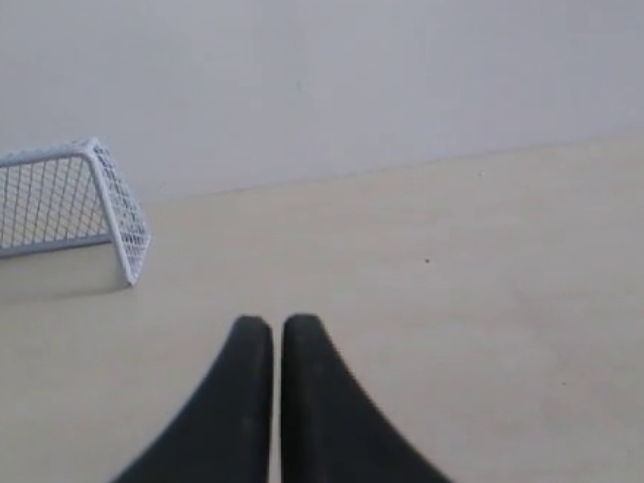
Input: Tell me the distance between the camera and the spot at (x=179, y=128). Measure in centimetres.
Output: 68
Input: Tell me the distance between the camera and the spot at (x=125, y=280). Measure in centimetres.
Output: 60
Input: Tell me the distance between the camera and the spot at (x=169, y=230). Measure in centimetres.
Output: 66
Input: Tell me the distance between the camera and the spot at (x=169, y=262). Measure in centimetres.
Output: 61
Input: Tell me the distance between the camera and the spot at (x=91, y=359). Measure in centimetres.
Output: 51
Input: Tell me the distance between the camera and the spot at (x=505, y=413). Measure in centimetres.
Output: 41
